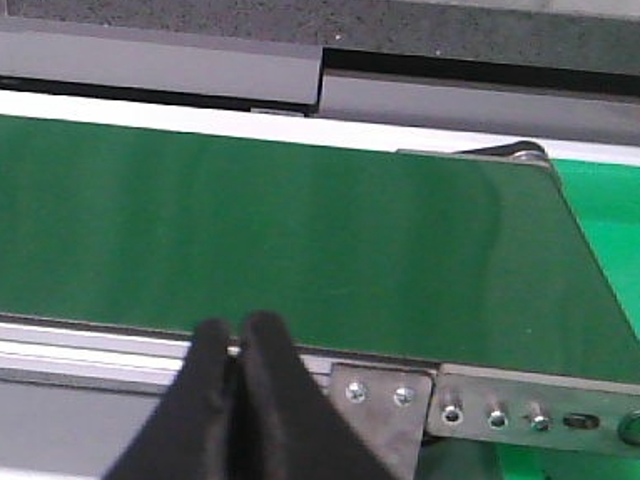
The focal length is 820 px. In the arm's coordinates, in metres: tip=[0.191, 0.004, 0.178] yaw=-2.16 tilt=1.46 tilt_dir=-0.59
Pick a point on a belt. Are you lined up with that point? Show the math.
Belt: pixel (137, 216)
Spot straight below the gripper: below the image
Gap right in the image ≈ -0.041 m
Gap up in the image ≈ 0.201 m
Image right, in the arm's axes = (cos(yaw), sin(yaw)) = (cos(-2.16), sin(-2.16)) = (-0.556, -0.831)
Image up, in the arm's axes = (-sin(yaw), cos(yaw)) = (0.831, -0.556)
Move = gap right × image right + gap up × image up = -0.041 × (-0.556, -0.831) + 0.201 × (0.831, -0.556) = (0.190, -0.078) m
Target = tip + move = (0.191, 0.004) + (0.190, -0.078) = (0.381, -0.074) m
Distance to move = √(0.190² + (-0.078)²) = 0.205 m
Lined up (within 0.02 m)? 0.205 ≥ 0.02, so no
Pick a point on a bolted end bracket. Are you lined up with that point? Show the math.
Bolted end bracket: pixel (540, 410)
Spot straight below the gripper: below the image
Gap right in the image ≈ 0.099 m
Gap up in the image ≈ 0.114 m
Image right, in the arm's axes = (cos(yaw), sin(yaw)) = (cos(-2.16), sin(-2.16)) = (-0.556, -0.831)
Image up, in the arm's axes = (-sin(yaw), cos(yaw)) = (0.831, -0.556)
Move = gap right × image right + gap up × image up = 0.099 × (-0.556, -0.831) + 0.114 × (0.831, -0.556) = (0.040, -0.146) m
Target = tip + move = (0.191, 0.004) + (0.040, -0.146) = (0.231, -0.142) m
Distance to move = √(0.040² + (-0.146)²) = 0.151 m
Lined up (within 0.02 m)? 0.151 ≥ 0.02, so no
